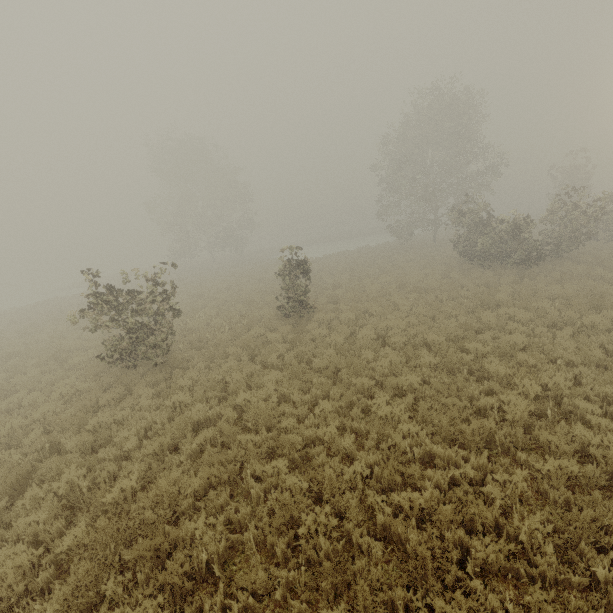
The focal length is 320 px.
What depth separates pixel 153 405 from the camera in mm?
9255

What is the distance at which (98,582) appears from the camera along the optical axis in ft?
14.9

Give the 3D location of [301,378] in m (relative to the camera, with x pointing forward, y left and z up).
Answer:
(9.89, 0.16, -2.21)

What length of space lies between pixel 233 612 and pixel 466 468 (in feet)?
13.2

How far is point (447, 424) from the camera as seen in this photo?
21.1 feet

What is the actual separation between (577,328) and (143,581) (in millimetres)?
12858

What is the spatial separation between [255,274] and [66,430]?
77.0ft

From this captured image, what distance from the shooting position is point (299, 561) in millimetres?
4663

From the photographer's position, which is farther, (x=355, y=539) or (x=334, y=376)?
(x=334, y=376)

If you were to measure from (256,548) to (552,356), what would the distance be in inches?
342

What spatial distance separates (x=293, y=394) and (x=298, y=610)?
509cm

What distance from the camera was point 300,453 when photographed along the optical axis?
21.7 ft

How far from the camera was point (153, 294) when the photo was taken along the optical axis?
11.5 m

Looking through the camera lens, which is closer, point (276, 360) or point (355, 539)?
point (355, 539)

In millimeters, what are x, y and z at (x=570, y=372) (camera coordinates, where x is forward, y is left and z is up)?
(7212, -5895, -1470)

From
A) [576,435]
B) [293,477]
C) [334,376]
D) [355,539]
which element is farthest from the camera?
[334,376]

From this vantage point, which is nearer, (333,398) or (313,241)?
(333,398)

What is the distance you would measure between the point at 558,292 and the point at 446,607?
1329 cm

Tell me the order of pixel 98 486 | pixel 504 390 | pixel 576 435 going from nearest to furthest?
pixel 576 435
pixel 98 486
pixel 504 390

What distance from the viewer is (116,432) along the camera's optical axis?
8.24 metres

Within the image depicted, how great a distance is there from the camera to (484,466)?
219 inches

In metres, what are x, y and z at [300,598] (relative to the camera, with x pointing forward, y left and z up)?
(4.14, 0.08, -3.71)

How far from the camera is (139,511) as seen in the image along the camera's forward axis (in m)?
5.56
